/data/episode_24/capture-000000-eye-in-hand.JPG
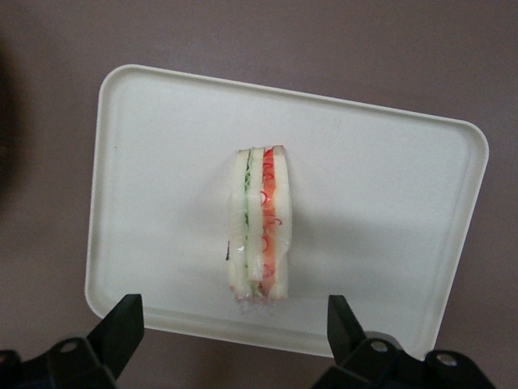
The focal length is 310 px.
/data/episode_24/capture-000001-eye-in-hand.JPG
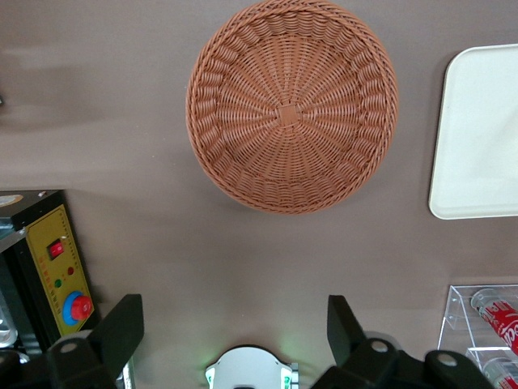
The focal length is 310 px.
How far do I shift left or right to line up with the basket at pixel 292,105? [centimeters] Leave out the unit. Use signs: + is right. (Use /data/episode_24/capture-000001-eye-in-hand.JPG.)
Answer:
+6.1
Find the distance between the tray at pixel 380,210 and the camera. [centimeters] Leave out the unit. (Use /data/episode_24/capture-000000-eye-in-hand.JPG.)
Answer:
31.7
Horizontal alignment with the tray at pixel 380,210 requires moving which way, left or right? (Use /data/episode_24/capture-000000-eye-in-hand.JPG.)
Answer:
right
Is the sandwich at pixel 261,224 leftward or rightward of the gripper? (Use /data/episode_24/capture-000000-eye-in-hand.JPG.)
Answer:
right
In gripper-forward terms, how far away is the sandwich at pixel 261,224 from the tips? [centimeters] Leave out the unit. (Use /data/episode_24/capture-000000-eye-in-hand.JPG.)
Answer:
10.1
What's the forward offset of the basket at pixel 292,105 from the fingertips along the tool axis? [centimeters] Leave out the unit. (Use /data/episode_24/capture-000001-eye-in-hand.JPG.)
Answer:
33.3
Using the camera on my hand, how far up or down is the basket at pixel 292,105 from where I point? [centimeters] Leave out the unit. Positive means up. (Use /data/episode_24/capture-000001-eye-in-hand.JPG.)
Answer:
+13.8
